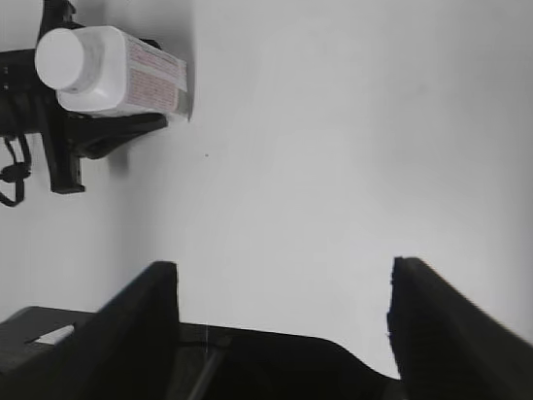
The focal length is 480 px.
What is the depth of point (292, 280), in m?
0.395
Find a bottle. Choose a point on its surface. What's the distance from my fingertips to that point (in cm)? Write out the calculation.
Where the fingertips would meet: at (285, 295), depth ≈ 12.1 cm
Bottle: at (123, 72), depth ≈ 32.1 cm
Ahead = object depth - fingertip depth = 32.1 - 12.1 = 20.0 cm
Right of the fingertips ≈ -11.0 cm
Down from the fingertips ≈ -10.8 cm
Straight-line distance = √(ahead² + right² + down²) = √(20.0² + (-11.0)² + (-10.8)²) = 25.3 cm
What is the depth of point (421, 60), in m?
0.354
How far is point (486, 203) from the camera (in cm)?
34.2
